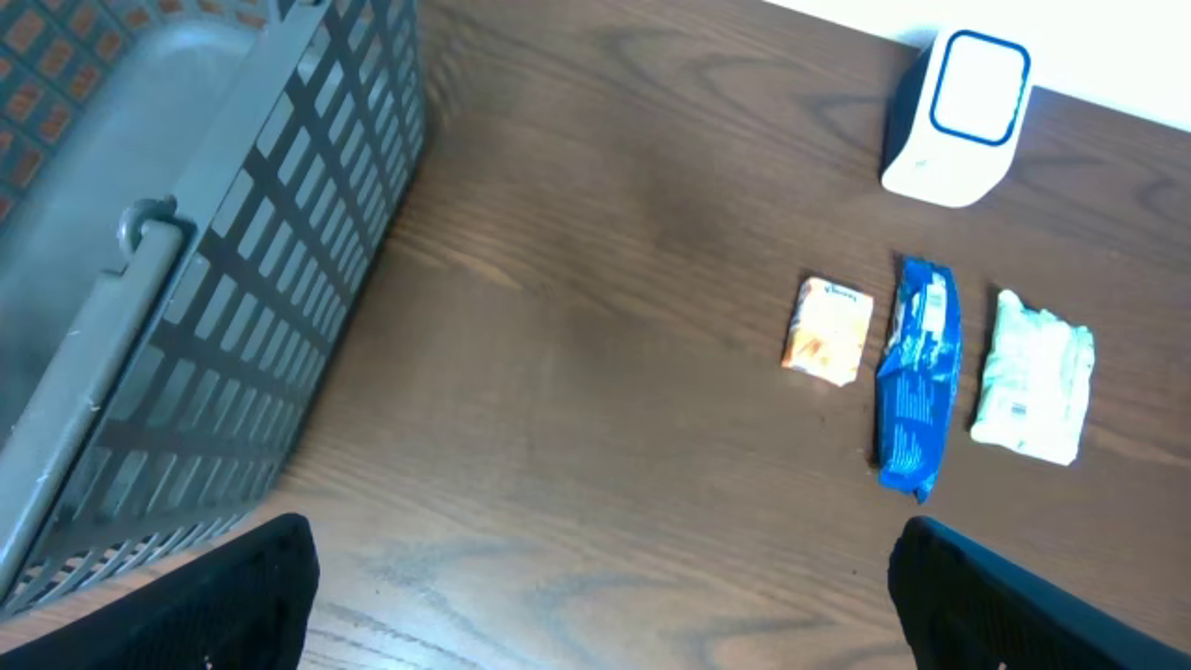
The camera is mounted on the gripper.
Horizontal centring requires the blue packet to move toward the left.
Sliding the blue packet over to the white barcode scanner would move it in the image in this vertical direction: up.
